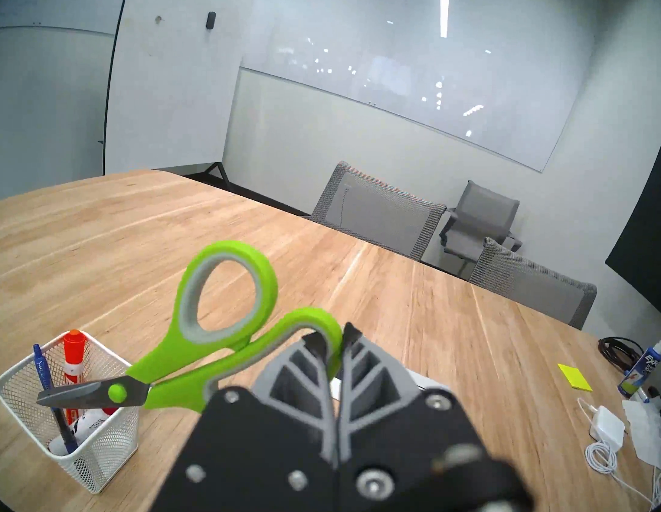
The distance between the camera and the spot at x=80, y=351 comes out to 21.9 cm.
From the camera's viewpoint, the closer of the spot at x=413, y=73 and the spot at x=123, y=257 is the spot at x=123, y=257.
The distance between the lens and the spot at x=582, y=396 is 54.3 cm.
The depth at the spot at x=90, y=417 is 20.3 cm.
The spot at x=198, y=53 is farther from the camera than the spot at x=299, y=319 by 186.6 cm.
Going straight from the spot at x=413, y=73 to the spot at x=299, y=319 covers 262.4 cm.
